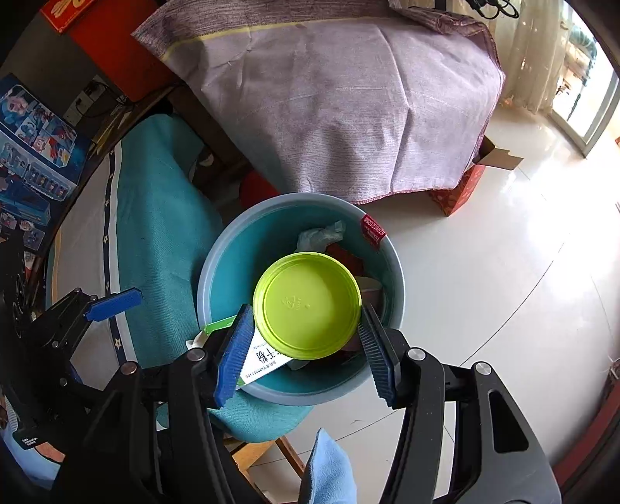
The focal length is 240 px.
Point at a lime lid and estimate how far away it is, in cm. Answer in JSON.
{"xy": [306, 303], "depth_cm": 12.2}
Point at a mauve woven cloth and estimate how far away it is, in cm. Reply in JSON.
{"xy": [352, 100], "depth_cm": 24.3}
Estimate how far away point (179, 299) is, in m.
0.236
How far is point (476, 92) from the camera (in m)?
0.240
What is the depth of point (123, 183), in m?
0.322
